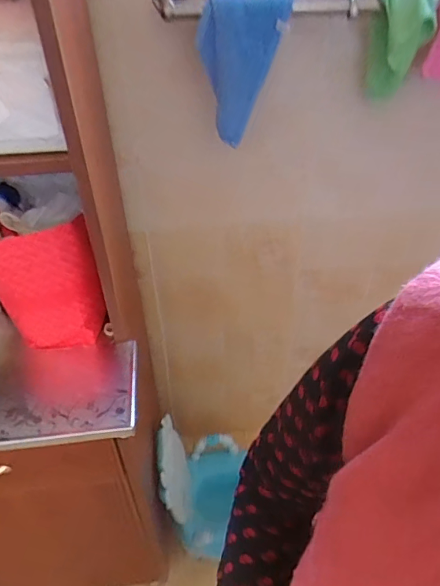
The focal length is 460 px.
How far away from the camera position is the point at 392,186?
1010 millimetres

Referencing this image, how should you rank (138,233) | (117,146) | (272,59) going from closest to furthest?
(272,59)
(117,146)
(138,233)

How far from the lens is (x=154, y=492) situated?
1.002 metres

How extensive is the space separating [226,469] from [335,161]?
89.8 centimetres

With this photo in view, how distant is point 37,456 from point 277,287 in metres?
0.697

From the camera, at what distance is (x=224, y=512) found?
48.17 inches

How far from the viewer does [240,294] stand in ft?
3.928

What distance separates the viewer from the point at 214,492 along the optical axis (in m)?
1.267

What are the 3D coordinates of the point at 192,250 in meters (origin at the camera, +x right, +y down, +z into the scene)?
(-0.067, -0.101, 1.104)

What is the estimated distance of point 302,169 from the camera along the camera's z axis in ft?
3.418

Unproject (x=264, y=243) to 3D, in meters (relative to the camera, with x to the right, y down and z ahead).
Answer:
(0.103, -0.115, 1.065)

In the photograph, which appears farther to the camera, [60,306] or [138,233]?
[138,233]

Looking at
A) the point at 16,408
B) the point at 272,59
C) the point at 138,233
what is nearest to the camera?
the point at 16,408

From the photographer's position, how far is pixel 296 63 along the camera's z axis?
0.787 meters

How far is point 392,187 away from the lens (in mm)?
1012

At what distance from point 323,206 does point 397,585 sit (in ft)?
3.213

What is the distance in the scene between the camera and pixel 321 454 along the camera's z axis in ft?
0.962

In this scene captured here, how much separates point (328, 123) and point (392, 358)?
2.540 ft

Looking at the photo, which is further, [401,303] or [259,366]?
[259,366]

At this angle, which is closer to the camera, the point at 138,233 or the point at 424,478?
the point at 424,478

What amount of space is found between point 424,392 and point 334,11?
2.199 feet

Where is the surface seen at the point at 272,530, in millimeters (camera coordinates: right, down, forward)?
(46, 208, 402)

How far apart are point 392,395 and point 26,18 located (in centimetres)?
51.1
